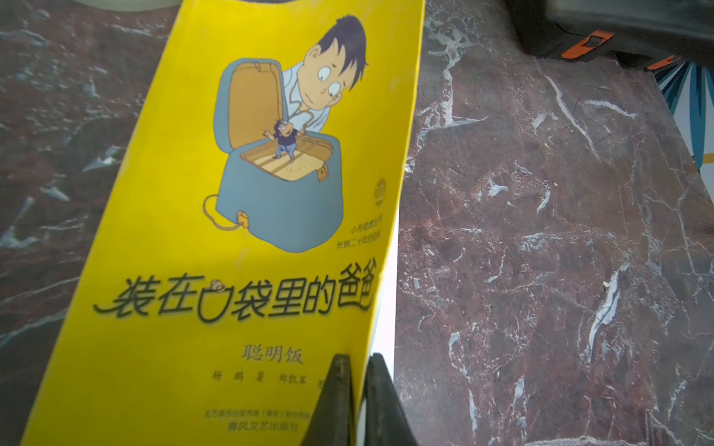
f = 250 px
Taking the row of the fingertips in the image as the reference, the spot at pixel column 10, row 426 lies below it.
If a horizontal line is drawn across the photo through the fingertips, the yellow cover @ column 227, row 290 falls above it.
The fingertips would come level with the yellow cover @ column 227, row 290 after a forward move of 24mm.
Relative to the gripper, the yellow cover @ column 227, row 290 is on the left.
